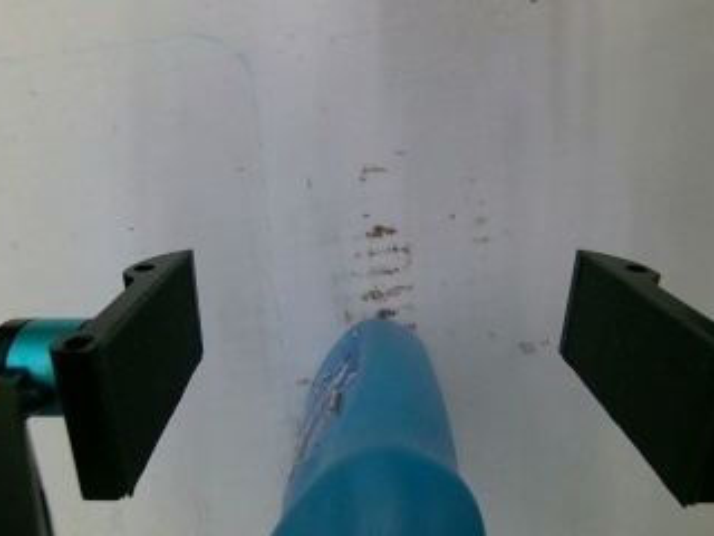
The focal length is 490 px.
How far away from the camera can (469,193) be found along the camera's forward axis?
0.262m

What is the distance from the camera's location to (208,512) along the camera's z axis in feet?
0.919

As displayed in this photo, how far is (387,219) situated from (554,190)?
0.090 m

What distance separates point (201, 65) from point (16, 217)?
0.452 ft

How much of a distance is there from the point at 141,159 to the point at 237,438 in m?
0.167

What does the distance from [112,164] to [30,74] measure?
0.068m

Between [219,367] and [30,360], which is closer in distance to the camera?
[30,360]

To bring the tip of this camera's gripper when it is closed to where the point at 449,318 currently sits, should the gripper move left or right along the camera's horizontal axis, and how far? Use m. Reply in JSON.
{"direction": "right", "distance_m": 0.045}

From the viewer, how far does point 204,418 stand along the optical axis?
0.276 metres

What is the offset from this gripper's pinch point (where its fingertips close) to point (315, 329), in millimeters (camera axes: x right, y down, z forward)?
(-29, 27, 156)

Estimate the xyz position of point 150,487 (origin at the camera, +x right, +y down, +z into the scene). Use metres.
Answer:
(-0.122, 0.130, 0.280)

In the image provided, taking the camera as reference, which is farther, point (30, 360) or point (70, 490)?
point (70, 490)

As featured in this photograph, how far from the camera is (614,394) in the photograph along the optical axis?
94 mm

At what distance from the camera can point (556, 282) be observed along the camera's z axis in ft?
0.869

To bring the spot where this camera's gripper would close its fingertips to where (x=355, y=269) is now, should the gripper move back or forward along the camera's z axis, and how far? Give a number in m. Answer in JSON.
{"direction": "forward", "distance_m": 0.153}

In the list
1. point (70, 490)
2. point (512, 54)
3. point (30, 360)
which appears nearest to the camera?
point (30, 360)

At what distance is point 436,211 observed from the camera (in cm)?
26.3

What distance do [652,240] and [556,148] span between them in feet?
0.233

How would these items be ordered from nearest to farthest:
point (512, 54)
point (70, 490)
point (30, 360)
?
point (30, 360)
point (512, 54)
point (70, 490)

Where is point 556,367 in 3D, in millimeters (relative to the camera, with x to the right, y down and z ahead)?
(109, 54, 269)

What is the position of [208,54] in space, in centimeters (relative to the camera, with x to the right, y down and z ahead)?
(-8.1, -11.6, 25.9)

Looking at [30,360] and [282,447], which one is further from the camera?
[282,447]

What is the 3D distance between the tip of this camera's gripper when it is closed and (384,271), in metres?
0.153

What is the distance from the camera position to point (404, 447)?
119 millimetres

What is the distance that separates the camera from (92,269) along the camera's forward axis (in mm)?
271

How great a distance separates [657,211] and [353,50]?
18.2 cm

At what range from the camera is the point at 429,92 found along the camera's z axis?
0.259 metres
